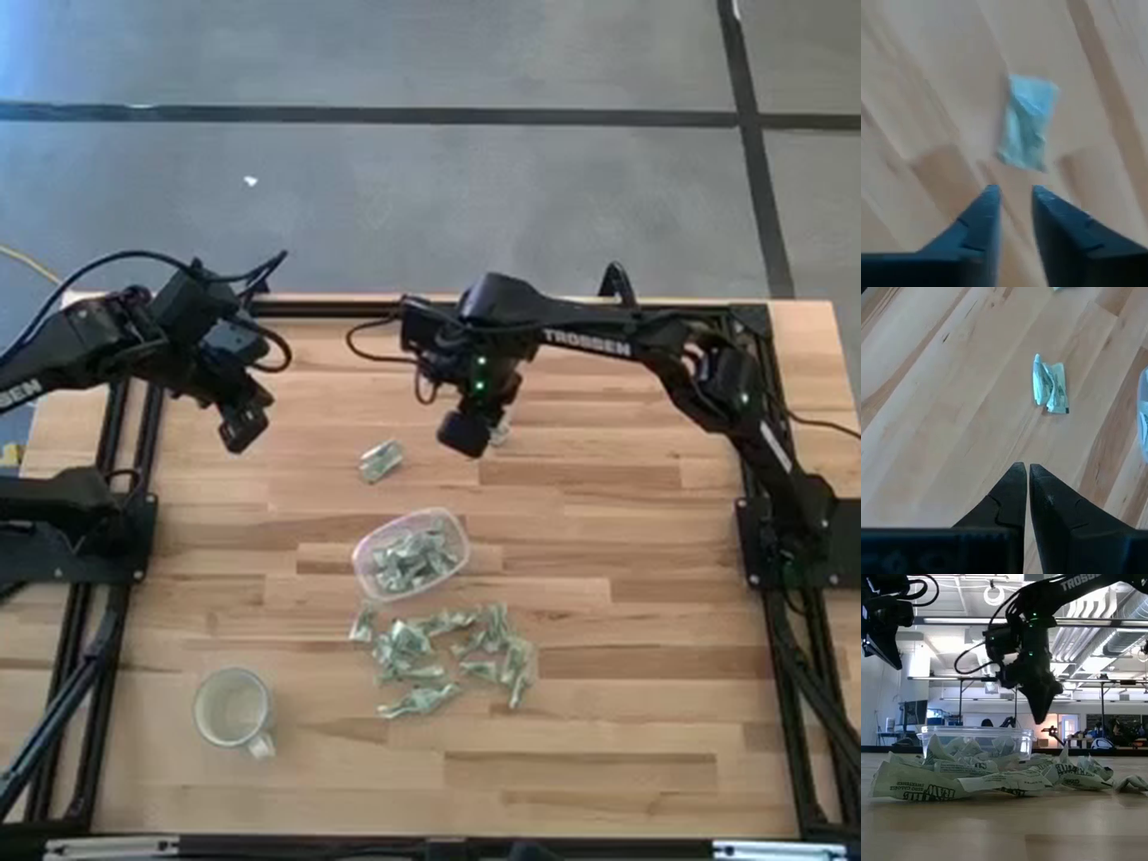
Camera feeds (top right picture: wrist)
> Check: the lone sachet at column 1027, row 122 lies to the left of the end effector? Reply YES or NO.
NO
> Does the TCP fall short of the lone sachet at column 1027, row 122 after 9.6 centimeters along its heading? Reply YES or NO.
NO
